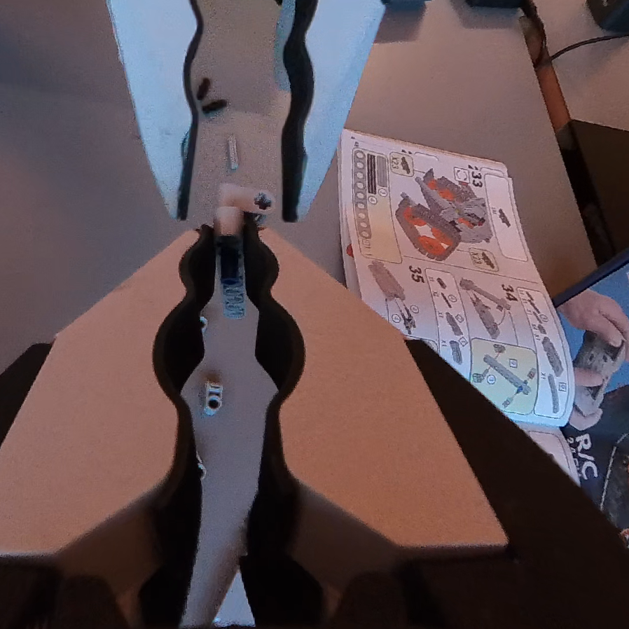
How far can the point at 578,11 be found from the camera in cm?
54.6

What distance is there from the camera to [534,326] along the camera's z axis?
13.22 inches

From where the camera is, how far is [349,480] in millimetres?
75

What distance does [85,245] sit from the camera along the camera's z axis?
0.278 m

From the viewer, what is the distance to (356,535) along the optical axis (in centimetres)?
6.9

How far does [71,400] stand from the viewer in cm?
8.1

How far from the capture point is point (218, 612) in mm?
231

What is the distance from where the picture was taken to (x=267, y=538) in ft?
0.819
